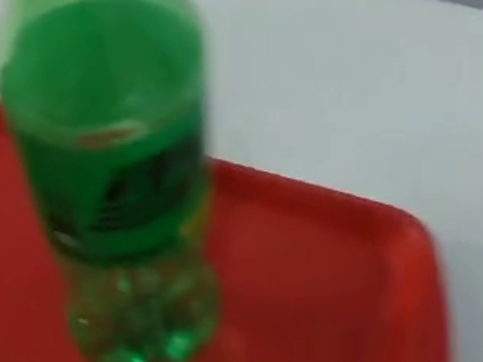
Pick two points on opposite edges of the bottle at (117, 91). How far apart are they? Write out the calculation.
Physical size ≈ 5.7 cm
Edges: (0, 98), (204, 86)
Size in the image = √((204 - 0)² + (98 - 86)²) = 204 px
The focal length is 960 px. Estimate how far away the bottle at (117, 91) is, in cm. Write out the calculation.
Depth = focal length × physical size / size in the image = 960 × 5.7 / 204 = 26.8 cm
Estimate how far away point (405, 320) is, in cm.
40.0
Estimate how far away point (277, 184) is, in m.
0.44
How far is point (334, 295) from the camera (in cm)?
41.7
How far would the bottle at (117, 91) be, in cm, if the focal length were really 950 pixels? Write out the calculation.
Depth = focal length × physical size / size in the image = 950 × 5.7 / 204 = 26.5 cm
